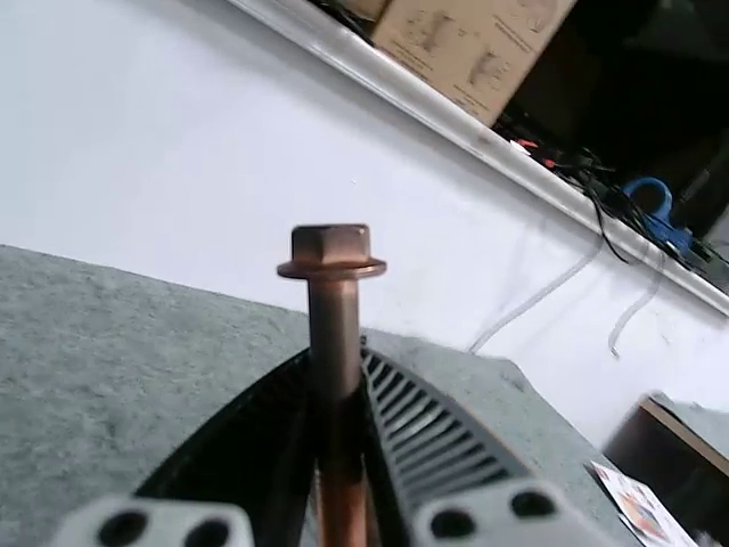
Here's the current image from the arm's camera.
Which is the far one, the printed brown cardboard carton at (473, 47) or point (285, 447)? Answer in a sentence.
From the camera's viewpoint, the farther of the printed brown cardboard carton at (473, 47) and point (285, 447) is the printed brown cardboard carton at (473, 47).

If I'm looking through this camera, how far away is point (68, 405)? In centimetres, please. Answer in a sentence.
From where the picture was taken, point (68, 405) is about 28.1 centimetres away.

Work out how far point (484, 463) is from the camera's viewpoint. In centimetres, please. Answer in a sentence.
From where the picture was taken, point (484, 463) is about 8.9 centimetres away.

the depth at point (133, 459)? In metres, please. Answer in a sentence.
The z-distance from the camera to point (133, 459) is 0.271 metres.

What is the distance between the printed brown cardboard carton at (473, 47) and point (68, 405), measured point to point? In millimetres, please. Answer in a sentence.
The printed brown cardboard carton at (473, 47) and point (68, 405) sit about 424 millimetres from each other.

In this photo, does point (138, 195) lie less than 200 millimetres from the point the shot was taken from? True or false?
False.

